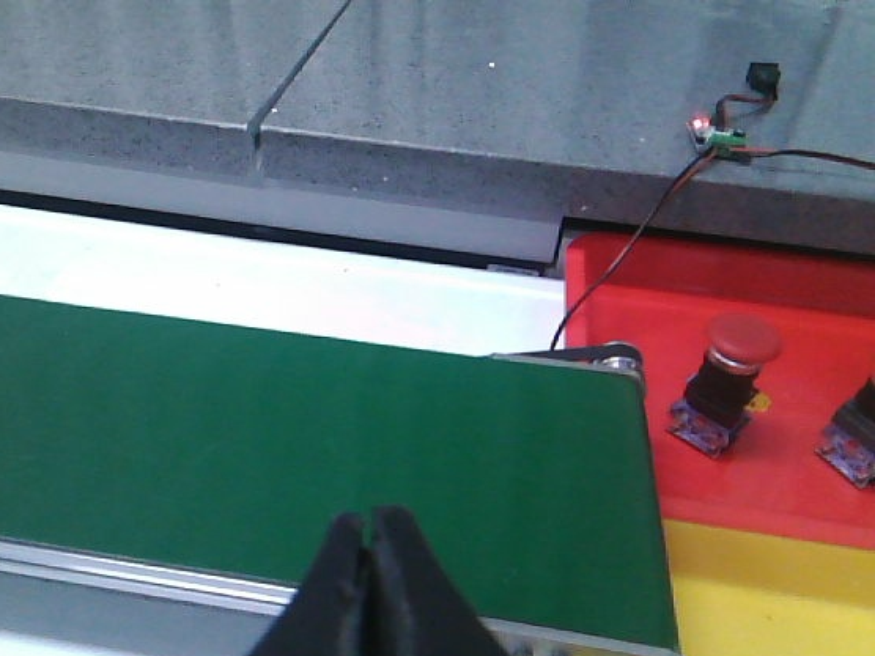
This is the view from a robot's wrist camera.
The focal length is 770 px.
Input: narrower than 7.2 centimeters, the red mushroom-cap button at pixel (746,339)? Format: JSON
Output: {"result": true}
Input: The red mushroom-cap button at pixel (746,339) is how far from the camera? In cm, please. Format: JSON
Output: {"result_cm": 41}
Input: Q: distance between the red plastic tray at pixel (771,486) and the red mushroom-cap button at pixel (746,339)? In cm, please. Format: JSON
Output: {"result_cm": 9}
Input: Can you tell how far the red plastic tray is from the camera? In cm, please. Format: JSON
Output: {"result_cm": 43}
